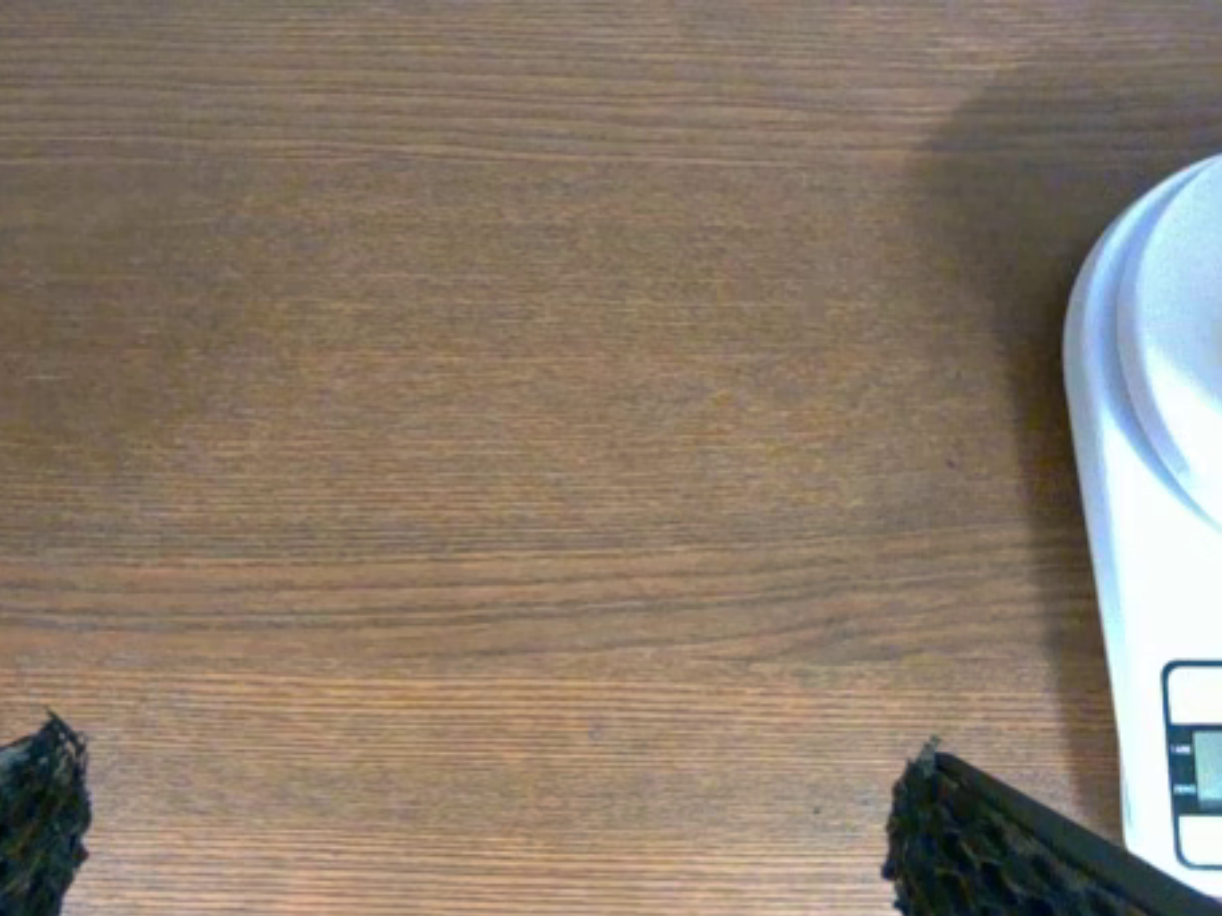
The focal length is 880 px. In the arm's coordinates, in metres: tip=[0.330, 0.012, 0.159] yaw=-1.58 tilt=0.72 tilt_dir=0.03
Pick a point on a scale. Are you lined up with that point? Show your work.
Scale: at (1215, 511)
Spot straight below the gripper: (519, 749)
Offset right in the image ≈ 0.194 m
Offset up in the image ≈ 0.066 m
Image right, in the arm's axes = (cos(yaw), sin(yaw)) = (cos(-1.58), sin(-1.58)) = (-0.009, -1.000)
Image up, in the arm's axes = (-sin(yaw), cos(yaw)) = (1.000, -0.009)
Move = offset right × image right + offset up × image up = 0.194 × (-0.009, -1.000) + 0.066 × (1.000, -0.009) = (0.064, -0.195) m
Target = tip + move = (0.330, 0.012) + (0.064, -0.195) = (0.394, -0.183) m
Length of the move = √(0.064² + (-0.195)²) = 0.205 m
Lined up (within 0.02 m)? 0.205 ≥ 0.02, so no
